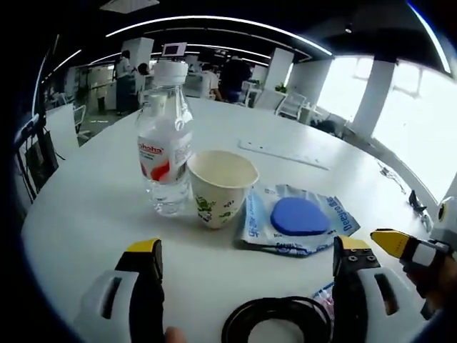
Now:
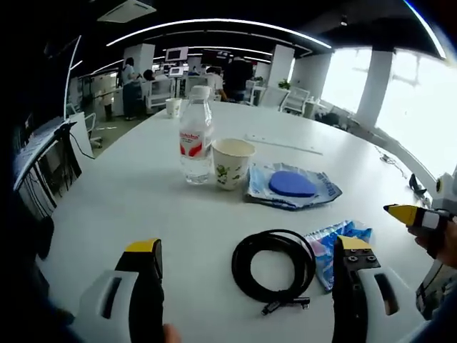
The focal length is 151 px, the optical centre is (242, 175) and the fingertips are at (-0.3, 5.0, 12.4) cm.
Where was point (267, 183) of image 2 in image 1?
[268, 216]
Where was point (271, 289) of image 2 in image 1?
out of view
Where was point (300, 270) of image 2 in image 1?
[312, 339]
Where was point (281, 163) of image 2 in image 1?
[286, 186]
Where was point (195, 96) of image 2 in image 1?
[163, 79]
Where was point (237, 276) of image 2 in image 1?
out of view
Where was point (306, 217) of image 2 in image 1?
[318, 264]
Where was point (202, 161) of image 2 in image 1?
[174, 187]
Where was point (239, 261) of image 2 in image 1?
[232, 340]
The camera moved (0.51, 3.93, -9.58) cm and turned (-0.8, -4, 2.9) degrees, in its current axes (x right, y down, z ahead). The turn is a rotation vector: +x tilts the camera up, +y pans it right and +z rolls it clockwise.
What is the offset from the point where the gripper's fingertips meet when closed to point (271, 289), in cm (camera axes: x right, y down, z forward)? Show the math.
In image 1: out of view, so can't triangulate
Estimated depth ≈ 15.0 cm
Right of the camera ≈ 3.8 cm
Down from the camera ≈ 14.4 cm
From the fingertips = (right, down, depth) − fingertips = (3.8, 14.4, 15.0) − (-0.3, 5.0, 12.4) = (4.1, 9.4, 2.6) cm
Between the fingers? no
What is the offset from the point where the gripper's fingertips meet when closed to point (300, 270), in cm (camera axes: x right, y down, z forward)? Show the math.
In image 1: (312, 339)
Lens distortion: too large to triangulate
Estimated depth ≈ 16.6 cm
Right of the camera ≈ 8.0 cm
Down from the camera ≈ 12.9 cm
From the fingertips = (right, down, depth) − fingertips = (8.0, 12.9, 16.6) − (-0.3, 5.0, 12.4) = (8.3, 7.9, 4.2) cm
Between the fingers? no
